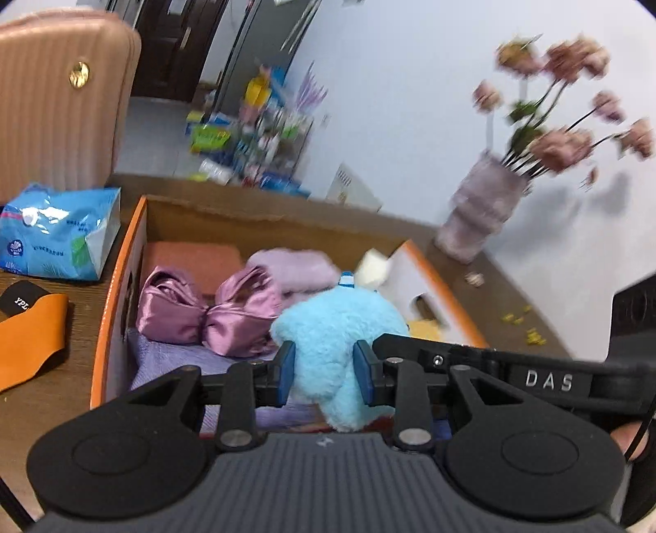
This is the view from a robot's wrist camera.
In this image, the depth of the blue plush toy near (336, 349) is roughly 6 inches.
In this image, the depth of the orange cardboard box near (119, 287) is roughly 7 inches.
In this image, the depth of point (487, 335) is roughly 18 inches.
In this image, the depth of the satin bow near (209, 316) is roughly 8 inches.
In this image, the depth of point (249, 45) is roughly 82 inches.
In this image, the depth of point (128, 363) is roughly 7 inches.
